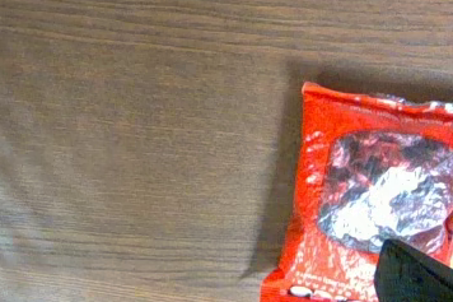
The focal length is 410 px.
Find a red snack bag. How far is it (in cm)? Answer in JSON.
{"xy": [392, 149], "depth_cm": 24.2}
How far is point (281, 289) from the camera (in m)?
0.27
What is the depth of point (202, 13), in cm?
26.8
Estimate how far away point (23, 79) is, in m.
0.29
